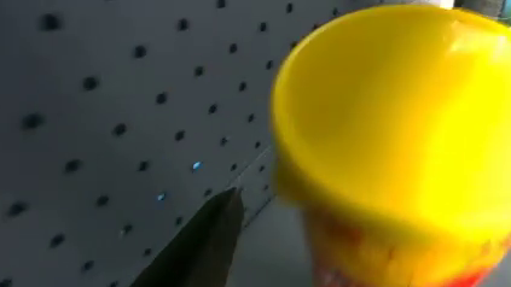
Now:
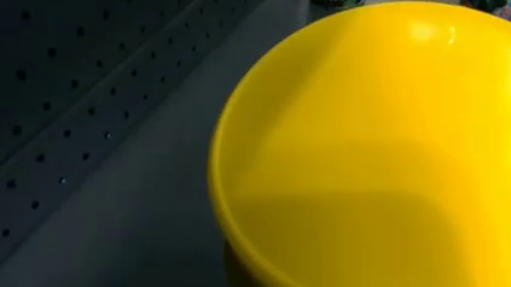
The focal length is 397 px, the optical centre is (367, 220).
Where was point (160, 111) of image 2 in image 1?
[272, 195]
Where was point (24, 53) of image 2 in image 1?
[163, 165]
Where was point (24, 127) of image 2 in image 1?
[148, 238]
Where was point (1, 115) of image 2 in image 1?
[130, 231]
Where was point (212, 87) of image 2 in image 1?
hidden
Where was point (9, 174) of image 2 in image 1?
out of view
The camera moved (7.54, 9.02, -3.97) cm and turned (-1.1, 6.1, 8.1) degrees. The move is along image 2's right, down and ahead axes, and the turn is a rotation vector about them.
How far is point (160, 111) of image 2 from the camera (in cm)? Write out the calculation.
Same point in image 1: (272, 195)
Lens distortion: small
Without the rotation = (272, 195) rotated by (1.1, -6.1, -8.1) degrees = (223, 204)
Parallax in y = 204 − 111 = 93 px
Pixels from centre = 204 − 220 = -16 px
Depth = (focal length × move down − pixels from centre × move ahead) ÷ parallax = (397 × 9.02 − (-16) × (-3.97)) ÷ 93 = (3580.94 − 63.52) ÷ 93 = 3517.42 ÷ 93 = 37.8 cm
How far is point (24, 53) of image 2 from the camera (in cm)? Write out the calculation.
Same point in image 1: (163, 165)
Lens distortion: small
Without the rotation = (163, 165) rotated by (1.1, -6.1, -8.1) degrees = (99, 188)
Parallax in y = 188 − 53 = 135 px
Pixels from centre = 188 − 220 = -32 px
Depth = (focal length × move down − pixels from centre × move ahead) ÷ parallax = (397 × 9.02 − (-32) × (-3.97)) ÷ 135 = (3580.94 − 127.04) ÷ 135 = 3453.9 ÷ 135 = 25.6 cm
